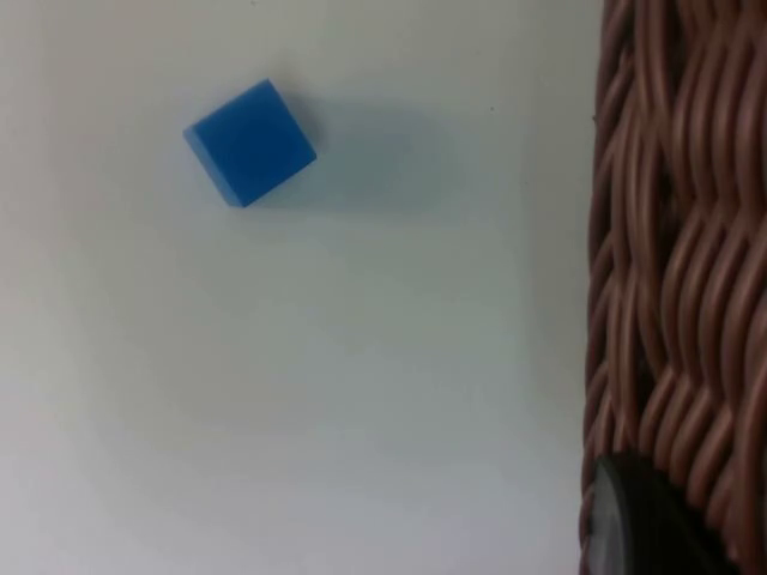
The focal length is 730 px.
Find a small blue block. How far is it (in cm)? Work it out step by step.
Pixel: (249, 143)
Opposite edges: (224, 104), (276, 186)
Size in the image = √((276 - 224)² + (186 - 104)²) = 97 px
Physical size ≈ 3.1 cm
Depth = focal length · physical size / size in the image = 730 · 3.1 / 97 = 23.3 cm
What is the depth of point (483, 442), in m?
0.311
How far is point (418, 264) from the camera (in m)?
0.293
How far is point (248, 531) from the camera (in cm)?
27.9
